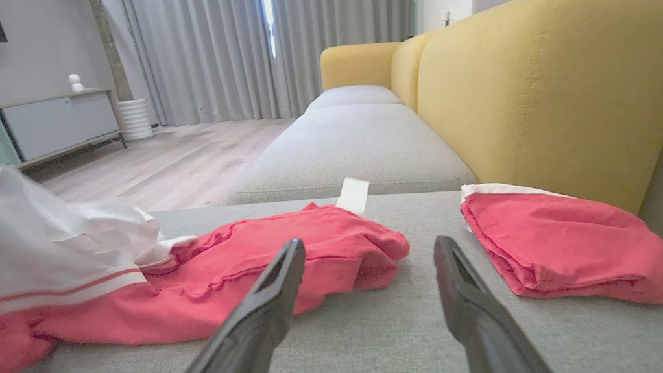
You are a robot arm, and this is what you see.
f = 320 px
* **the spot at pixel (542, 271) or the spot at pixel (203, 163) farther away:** the spot at pixel (203, 163)
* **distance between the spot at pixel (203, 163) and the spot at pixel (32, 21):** 5.7ft
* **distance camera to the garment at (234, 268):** 0.8ft
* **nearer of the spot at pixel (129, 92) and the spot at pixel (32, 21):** the spot at pixel (32, 21)
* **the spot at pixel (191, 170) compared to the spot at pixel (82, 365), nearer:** the spot at pixel (82, 365)
